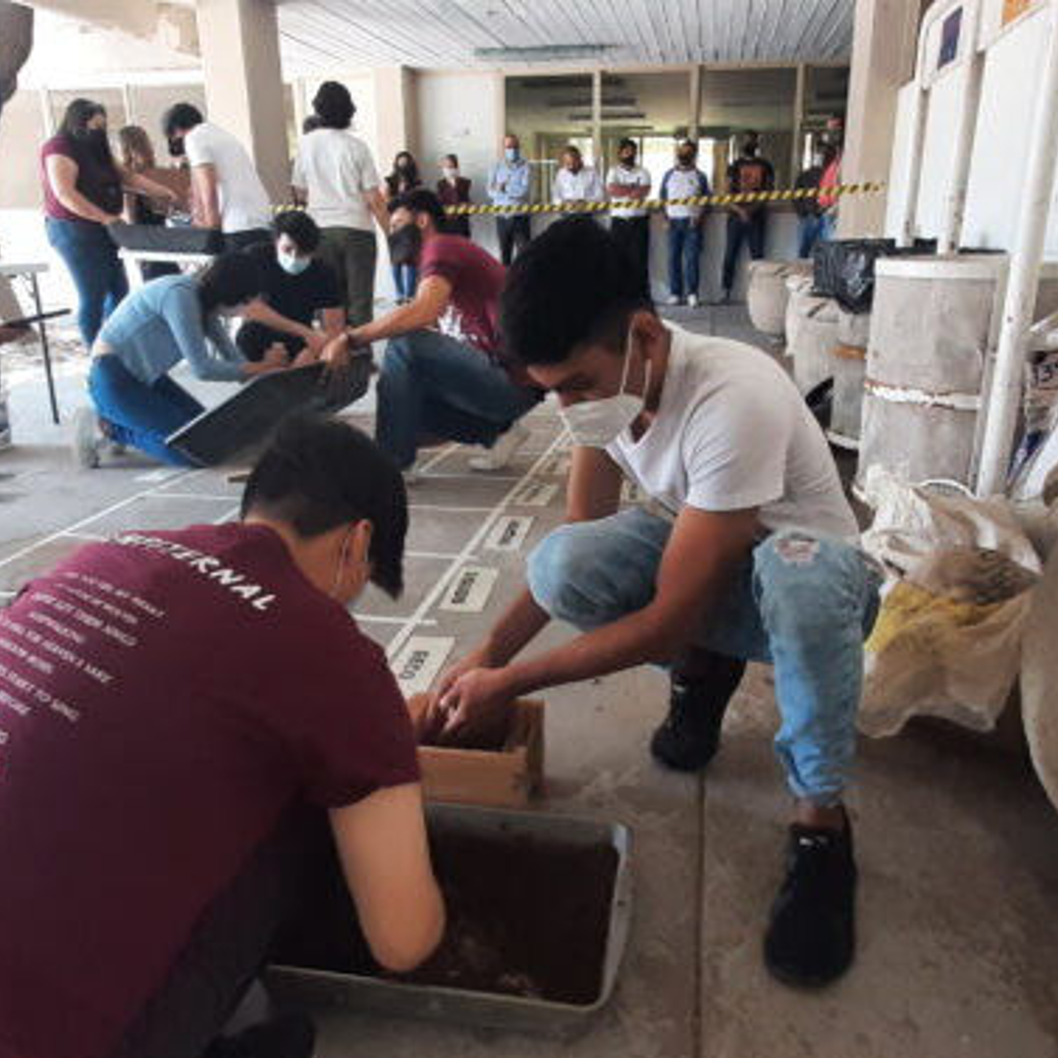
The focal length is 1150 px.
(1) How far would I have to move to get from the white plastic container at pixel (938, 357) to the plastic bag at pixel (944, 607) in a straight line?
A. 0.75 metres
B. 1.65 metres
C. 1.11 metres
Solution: C
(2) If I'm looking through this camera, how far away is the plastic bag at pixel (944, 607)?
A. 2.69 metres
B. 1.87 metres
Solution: B
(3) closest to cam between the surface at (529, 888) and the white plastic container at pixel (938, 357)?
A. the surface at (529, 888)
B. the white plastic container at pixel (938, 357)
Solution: A
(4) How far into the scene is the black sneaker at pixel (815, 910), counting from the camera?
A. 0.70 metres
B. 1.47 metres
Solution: B
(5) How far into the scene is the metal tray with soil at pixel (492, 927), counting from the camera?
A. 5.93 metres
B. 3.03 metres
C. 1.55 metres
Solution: C
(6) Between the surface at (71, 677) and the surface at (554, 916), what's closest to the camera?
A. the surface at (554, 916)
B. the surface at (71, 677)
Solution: B
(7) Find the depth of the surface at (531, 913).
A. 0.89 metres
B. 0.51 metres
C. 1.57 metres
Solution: C
